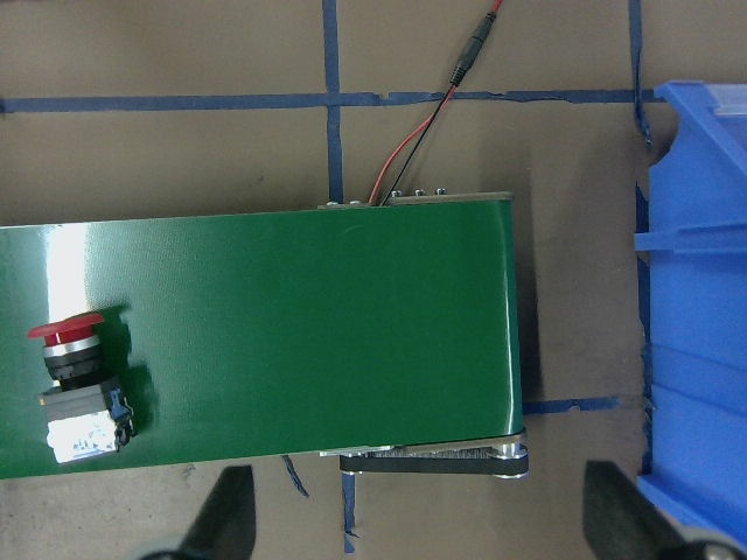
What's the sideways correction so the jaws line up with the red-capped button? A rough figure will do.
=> left: 7 inches
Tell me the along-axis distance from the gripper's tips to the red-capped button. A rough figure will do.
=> 6 inches
